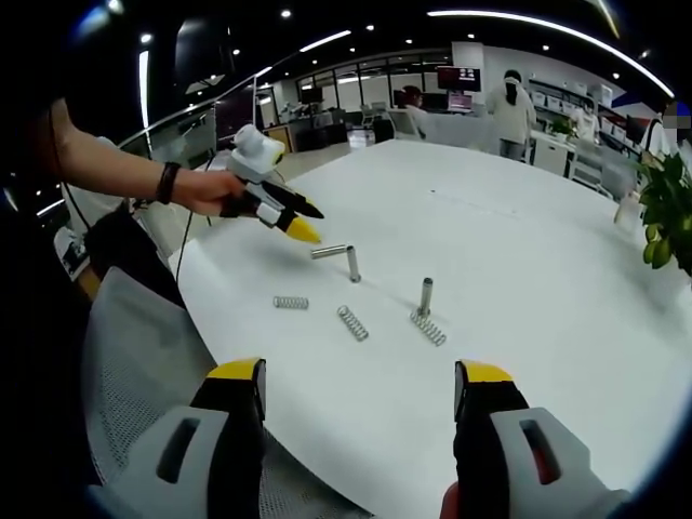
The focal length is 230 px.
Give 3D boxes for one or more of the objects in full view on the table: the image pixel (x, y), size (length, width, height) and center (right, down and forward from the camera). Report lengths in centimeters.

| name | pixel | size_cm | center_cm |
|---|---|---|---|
| metal cylinder | [424, 308] | [1.4, 1.1, 5.6] | [9.1, 4.8, 25.5] |

